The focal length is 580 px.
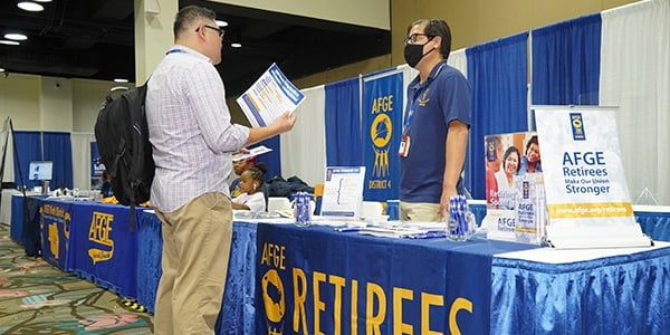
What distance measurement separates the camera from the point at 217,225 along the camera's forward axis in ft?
5.47

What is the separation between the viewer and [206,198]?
1657mm

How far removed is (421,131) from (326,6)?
4.91 metres

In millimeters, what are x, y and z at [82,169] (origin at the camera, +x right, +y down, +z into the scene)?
(-5383, 36, 12438)

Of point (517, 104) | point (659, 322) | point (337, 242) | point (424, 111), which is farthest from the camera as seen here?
point (517, 104)

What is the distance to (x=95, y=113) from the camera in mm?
12516

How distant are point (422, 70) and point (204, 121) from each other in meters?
0.84

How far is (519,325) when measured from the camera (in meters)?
1.15

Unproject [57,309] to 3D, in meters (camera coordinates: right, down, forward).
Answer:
(-1.73, 0.89, 3.65)

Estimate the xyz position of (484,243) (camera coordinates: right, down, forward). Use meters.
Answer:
(0.35, 0.18, 1.37)

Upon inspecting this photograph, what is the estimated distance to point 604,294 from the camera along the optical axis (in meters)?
1.17

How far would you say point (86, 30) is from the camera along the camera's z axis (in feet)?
24.6

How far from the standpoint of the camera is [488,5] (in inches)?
223

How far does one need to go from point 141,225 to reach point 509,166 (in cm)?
256

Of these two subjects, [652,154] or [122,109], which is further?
[652,154]

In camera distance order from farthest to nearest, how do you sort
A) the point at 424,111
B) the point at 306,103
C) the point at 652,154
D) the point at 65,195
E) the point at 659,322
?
the point at 306,103 → the point at 65,195 → the point at 652,154 → the point at 424,111 → the point at 659,322

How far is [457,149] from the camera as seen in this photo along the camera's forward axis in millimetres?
1821

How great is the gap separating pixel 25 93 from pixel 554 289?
41.8 ft

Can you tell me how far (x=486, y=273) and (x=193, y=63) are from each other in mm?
973

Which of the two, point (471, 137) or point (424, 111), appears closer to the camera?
point (424, 111)

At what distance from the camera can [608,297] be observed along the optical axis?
3.84 feet

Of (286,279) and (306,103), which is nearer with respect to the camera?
(286,279)

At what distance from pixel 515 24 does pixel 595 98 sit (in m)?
1.51
